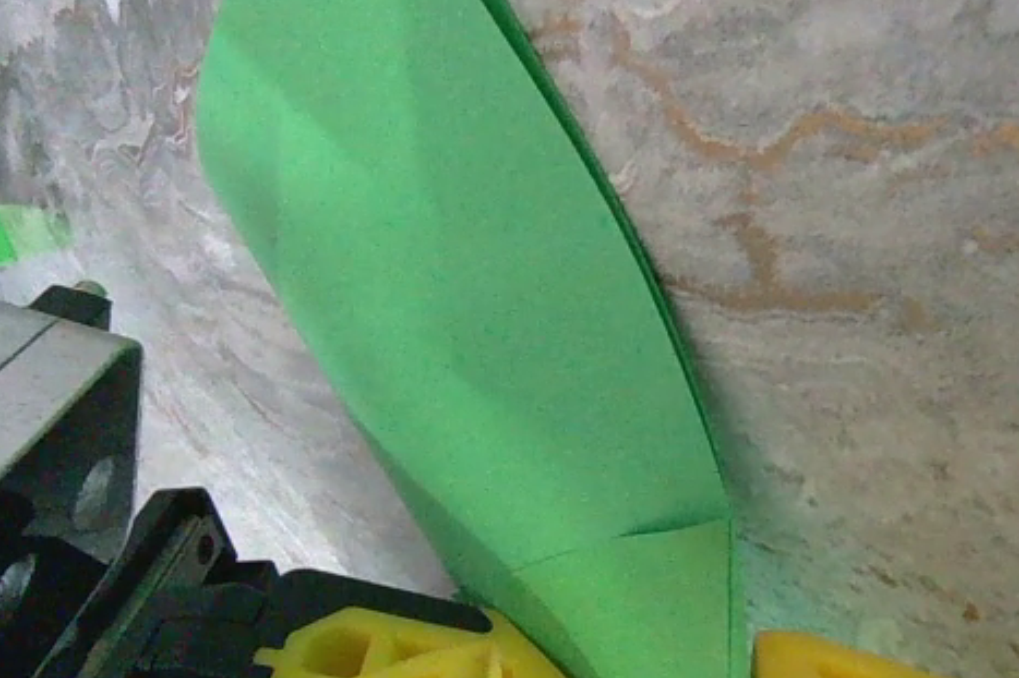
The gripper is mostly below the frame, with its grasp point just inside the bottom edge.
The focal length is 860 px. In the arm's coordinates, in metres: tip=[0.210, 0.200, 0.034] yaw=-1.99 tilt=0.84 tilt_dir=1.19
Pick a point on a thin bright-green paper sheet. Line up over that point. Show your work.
Thin bright-green paper sheet: pixel (400, 162)
Spot straight below the gripper: (752, 585)
Error right in the image ~ -0.068 m
Error up in the image ~ 0.042 m
Image right, in the arm's axes = (cos(yaw), sin(yaw)) = (cos(-1.99), sin(-1.99)) = (-0.407, -0.913)
Image up, in the arm's axes = (-sin(yaw), cos(yaw)) = (0.913, -0.407)
Move = error right * image right + error up * image up = -0.068 * (-0.407, -0.913) + 0.042 * (0.913, -0.407) = (0.066, 0.045) m
Target = tip + move = (0.210, 0.200) + (0.066, 0.045) = (0.276, 0.245) m
Length of the move = sqrt(0.066**2 + 0.045**2) = 0.080 m
Lined up already (within 0.02 m)? 0.080 >= 0.02, so no
